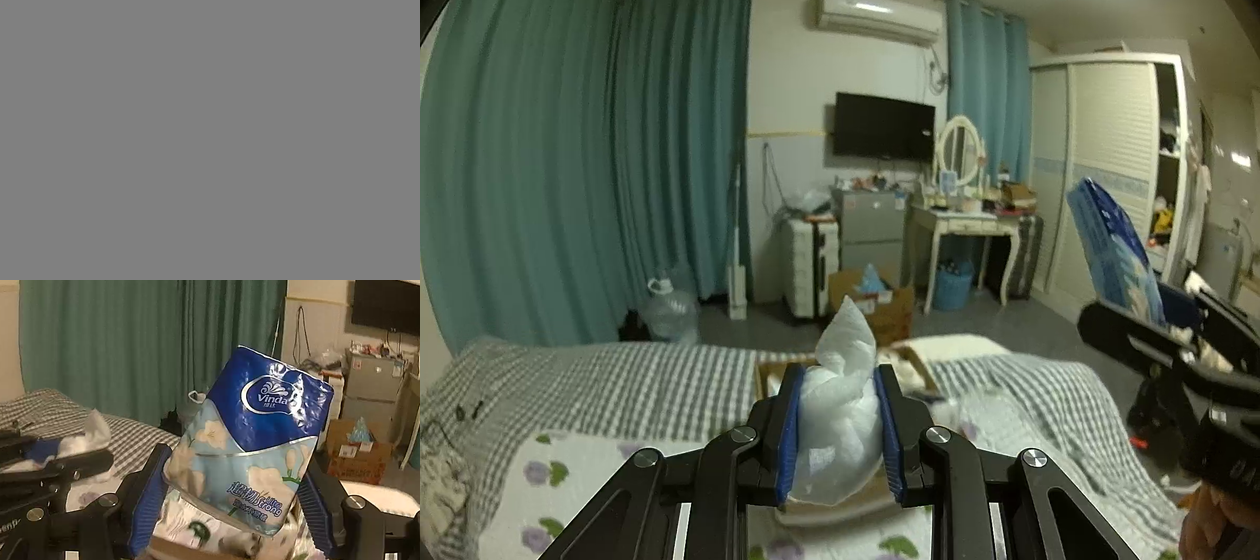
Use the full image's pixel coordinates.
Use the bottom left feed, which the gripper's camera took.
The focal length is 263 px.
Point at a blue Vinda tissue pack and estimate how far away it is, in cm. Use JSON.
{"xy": [254, 441], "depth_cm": 8.9}
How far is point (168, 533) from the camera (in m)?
0.313
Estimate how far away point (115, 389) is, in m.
1.513
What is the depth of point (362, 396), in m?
1.626
